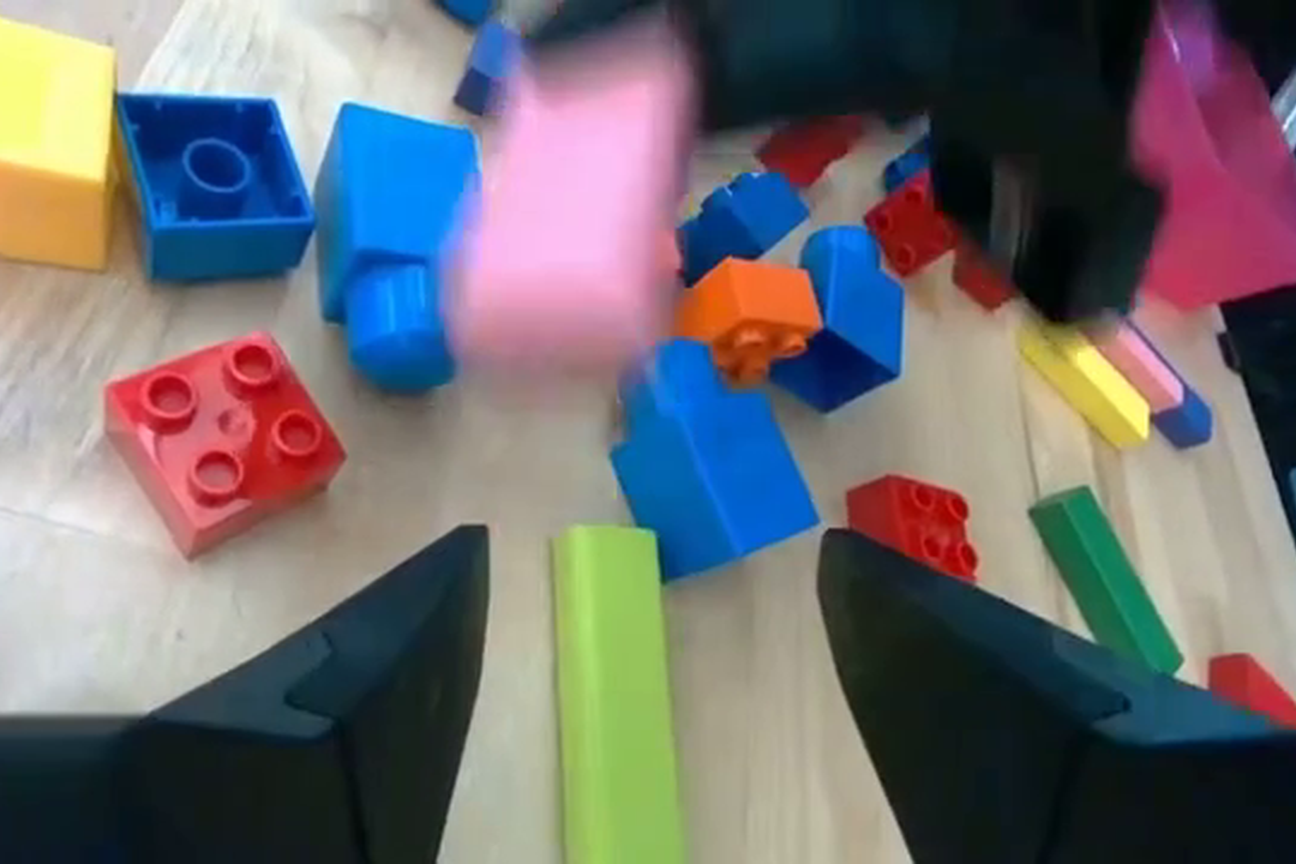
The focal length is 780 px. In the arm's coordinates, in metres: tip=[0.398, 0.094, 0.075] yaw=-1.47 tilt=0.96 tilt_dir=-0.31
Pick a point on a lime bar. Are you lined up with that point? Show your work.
Lime bar: pixel (615, 692)
Going straight down, the gripper lands at: (459, 675)
Error right in the image ≈ 0.031 m
Error up in the image ≈ -0.003 m
Image right, in the arm's axes = (cos(yaw), sin(yaw)) = (cos(-1.47), sin(-1.47)) = (0.101, -0.995)
Image up, in the arm's axes = (-sin(yaw), cos(yaw)) = (0.995, 0.101)
Move = error right × image right + error up × image up = 0.031 × (0.101, -0.995) + (-0.003) × (0.995, 0.101) = (0.000, -0.031) m
Goal = tip + move = (0.398, 0.094) + (0.000, -0.031) = (0.398, 0.063) m
Length of the move = √(0.000² + (-0.031)²) = 0.031 m
Lined up (within 0.02 m)? 0.031 ≥ 0.02, so no
